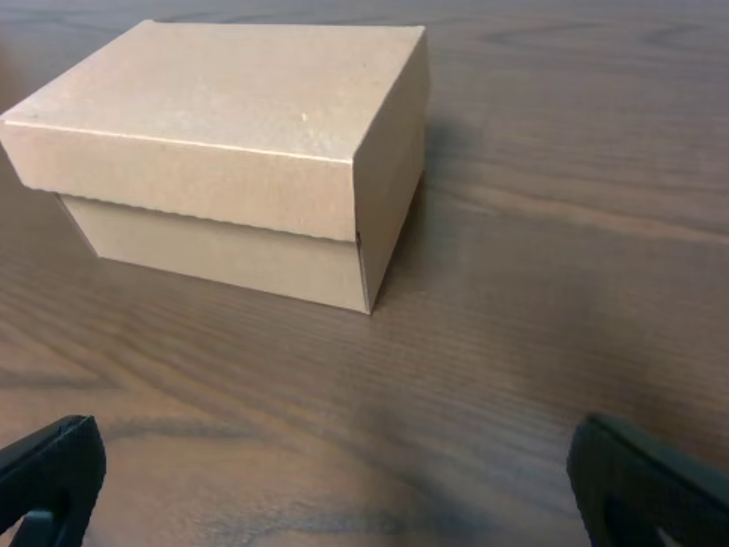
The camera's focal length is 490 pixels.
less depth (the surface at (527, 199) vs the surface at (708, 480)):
surface at (708, 480)
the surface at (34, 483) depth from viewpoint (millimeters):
73
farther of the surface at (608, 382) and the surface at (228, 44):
surface at (228, 44)
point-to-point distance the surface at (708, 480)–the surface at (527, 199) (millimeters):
272
